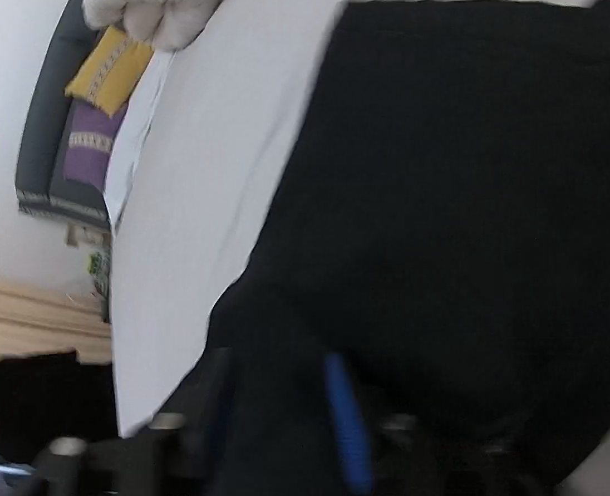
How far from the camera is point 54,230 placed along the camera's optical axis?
1911 millimetres

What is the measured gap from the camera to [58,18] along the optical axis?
132.1cm

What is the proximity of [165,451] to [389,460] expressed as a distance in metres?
0.05

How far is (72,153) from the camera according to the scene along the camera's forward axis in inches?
58.85

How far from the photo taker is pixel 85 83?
1.39m

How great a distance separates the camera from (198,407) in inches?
3.02

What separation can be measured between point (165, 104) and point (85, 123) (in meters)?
0.82

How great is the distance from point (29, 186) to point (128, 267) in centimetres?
152.1

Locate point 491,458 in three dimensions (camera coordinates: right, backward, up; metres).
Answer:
(0.041, -0.056, -0.044)

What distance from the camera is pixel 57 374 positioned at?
133.0cm

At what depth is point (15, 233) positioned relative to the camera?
1.76 meters

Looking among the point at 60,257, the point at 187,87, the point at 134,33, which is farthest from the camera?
the point at 60,257

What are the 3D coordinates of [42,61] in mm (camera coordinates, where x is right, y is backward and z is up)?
(-1540, -1403, 1163)

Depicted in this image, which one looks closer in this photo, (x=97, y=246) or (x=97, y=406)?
(x=97, y=406)

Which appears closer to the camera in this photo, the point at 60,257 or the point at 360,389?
the point at 360,389

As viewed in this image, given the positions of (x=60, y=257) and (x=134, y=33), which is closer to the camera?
(x=134, y=33)

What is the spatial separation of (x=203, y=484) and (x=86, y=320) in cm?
249.5

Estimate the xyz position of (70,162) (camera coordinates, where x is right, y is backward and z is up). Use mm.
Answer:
(-1256, -1522, 487)

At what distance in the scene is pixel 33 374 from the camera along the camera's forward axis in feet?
4.07

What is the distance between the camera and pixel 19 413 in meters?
1.07

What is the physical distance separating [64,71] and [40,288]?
1.55m

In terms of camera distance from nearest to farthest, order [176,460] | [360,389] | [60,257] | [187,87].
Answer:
[176,460], [360,389], [187,87], [60,257]

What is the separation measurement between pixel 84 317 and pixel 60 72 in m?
1.64
